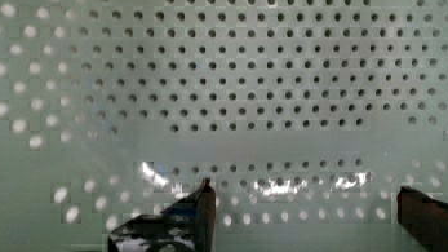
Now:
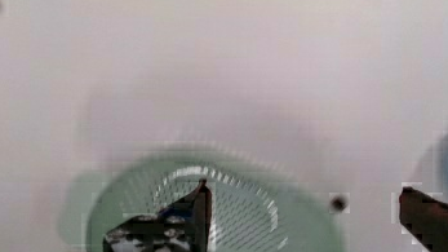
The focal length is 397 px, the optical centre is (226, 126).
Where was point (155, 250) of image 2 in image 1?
on the gripper
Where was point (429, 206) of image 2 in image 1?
on the gripper
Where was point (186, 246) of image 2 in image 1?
on the gripper
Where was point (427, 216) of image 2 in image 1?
on the gripper
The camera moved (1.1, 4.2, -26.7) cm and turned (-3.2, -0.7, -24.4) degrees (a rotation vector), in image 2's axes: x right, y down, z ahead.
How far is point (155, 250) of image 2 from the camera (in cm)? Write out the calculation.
Match in image 1: it moves with the camera, so can't triangulate
Depth by eye ≈ 10.4 cm
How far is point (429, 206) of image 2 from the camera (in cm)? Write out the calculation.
Match in image 1: it moves with the camera, so can't triangulate
Depth by eye ≈ 15.0 cm
